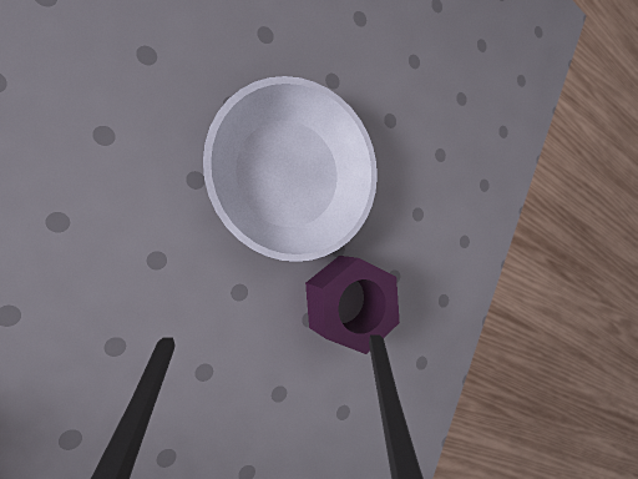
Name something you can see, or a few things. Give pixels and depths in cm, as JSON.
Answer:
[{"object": "nut", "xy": [371, 311], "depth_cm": 18.1}, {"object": "bowl", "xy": [289, 169], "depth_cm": 16.9}]

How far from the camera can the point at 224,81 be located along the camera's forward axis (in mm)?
161

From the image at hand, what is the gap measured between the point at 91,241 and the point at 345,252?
0.363 ft

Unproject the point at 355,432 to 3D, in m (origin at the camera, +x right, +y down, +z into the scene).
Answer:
(0.019, 0.099, 0.190)

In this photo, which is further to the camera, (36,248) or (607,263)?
(607,263)

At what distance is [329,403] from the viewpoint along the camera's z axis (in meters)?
0.183

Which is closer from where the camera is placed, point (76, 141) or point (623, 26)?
point (76, 141)

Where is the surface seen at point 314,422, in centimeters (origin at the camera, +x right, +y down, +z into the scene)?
(-0.2, 9.0, 18.0)

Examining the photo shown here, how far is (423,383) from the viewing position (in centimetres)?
20.6

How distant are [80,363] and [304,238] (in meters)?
0.101

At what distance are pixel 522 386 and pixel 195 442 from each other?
1421mm

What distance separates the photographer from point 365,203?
0.171 meters

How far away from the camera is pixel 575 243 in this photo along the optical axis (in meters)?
1.378

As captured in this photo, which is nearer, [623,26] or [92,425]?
[92,425]

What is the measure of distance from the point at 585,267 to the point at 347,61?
1.591 m

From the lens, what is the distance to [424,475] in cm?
20.8

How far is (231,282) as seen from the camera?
6.43 inches

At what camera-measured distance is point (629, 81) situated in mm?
1496
